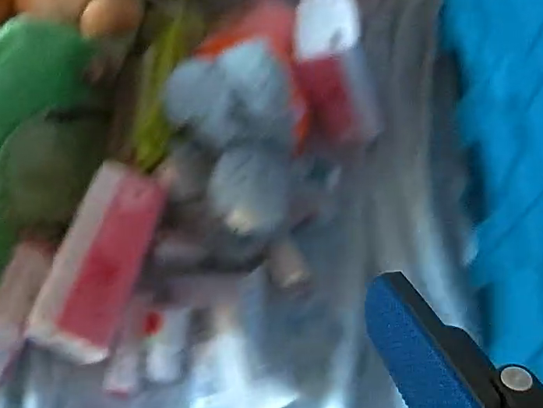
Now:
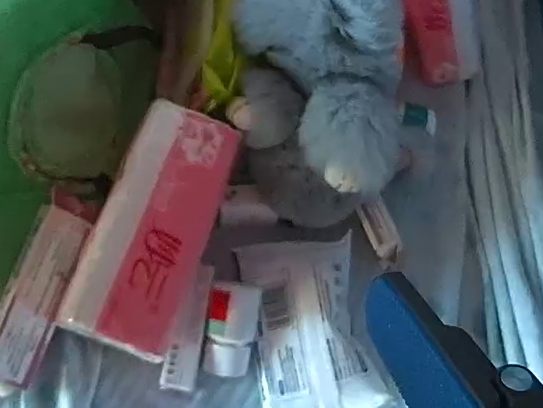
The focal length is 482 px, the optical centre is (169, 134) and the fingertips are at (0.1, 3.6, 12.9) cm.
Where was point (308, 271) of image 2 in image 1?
[227, 296]
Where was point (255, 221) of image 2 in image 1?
[184, 259]
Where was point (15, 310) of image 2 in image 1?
out of view
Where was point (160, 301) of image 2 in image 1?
[106, 316]
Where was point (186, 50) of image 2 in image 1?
[130, 121]
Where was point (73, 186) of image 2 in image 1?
[40, 228]
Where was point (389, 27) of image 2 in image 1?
[281, 104]
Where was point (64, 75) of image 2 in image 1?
[33, 143]
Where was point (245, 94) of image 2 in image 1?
[170, 158]
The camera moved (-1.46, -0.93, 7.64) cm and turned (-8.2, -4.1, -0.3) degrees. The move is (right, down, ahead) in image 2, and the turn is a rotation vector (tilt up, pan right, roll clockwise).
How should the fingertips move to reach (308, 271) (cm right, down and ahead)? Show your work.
In image 1: (227, 296)
Lens distortion: too large to triangulate
Estimated depth ≈ 25.1 cm
Right of the camera ≈ 7.7 cm
Down from the camera ≈ 7.5 cm
From the fingertips = (right, down, depth) - fingertips = (7.7, 7.5, 25.1) - (0.1, 3.6, 12.9) = (7.6, 3.9, 12.2) cm
Between the fingers? no
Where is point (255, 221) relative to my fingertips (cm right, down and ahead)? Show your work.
In image 1: (184, 259)
Lens distortion: small
Without the rotation = (184, 259) rotated by (8.2, 4.1, 0.3) degrees = (217, 188)
Disparity in x = 217 - 255 = -38 px
Pixels from centre = 217 - 169 = 48 px
Depth = (focal length × move right - pixels from centre × move ahead) / disparity = (482 × (-1.46) - 48 × 7.64) / (-38) = (-703.72 - 366.72) / (-38) = -1070.44 / (-38) = 28.2 cm
Right of the camera = (x - centre x) × depth / focal length = (255 - 169) × 28.2 / 482 = 5.0 cm
Down from the camera = (y - centre y) × depth / focal length = (221 - 134) × 28.2 / 482 = 5.1 cm
From the fingertips = (right, down, depth) - fingertips = (5.0, 5.1, 28.2) - (0.1, 3.6, 12.9) = (4.9, 1.5, 15.3) cm
Between the fingers? no
